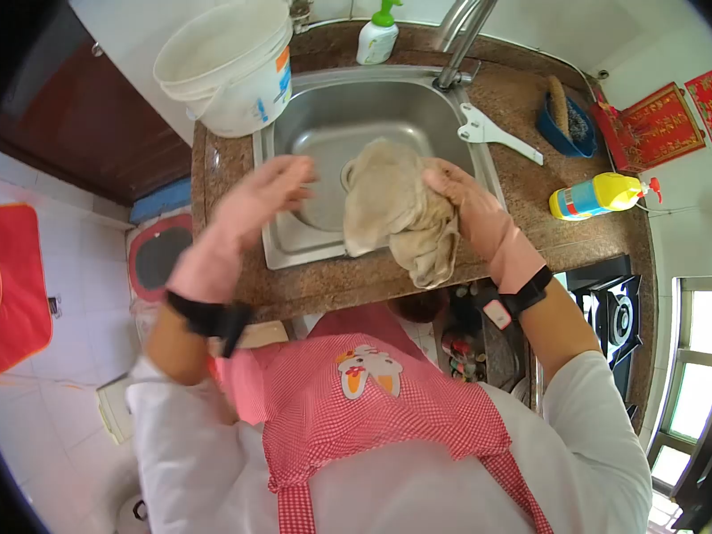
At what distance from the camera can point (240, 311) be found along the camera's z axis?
300mm

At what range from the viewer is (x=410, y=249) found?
1.064 feet

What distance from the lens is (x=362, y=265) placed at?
44.2 cm

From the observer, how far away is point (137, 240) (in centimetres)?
115.2

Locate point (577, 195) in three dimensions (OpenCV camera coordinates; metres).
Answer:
(0.419, -0.144, 0.380)

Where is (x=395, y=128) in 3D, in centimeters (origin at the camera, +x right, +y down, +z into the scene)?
(9.1, -34.3, 60.7)

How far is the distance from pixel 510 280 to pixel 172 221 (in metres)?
1.45

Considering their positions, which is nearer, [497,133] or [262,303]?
[262,303]

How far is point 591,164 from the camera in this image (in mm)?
516

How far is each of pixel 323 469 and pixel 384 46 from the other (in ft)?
2.12

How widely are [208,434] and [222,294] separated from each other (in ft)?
0.48

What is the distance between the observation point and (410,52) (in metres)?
0.47

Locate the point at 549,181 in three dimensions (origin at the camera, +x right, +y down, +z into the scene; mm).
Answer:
(440, -205, 487)

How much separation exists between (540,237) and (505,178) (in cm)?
14.7

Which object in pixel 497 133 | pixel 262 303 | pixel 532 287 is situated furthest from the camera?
pixel 497 133

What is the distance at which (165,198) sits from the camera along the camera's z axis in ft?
3.82

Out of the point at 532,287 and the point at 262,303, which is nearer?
the point at 532,287

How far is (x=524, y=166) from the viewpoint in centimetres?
48.2

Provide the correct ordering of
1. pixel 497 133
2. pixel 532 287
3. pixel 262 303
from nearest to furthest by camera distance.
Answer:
pixel 532 287 < pixel 262 303 < pixel 497 133

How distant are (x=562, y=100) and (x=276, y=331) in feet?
3.90

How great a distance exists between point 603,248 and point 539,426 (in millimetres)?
623

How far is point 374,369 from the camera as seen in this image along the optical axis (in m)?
0.24
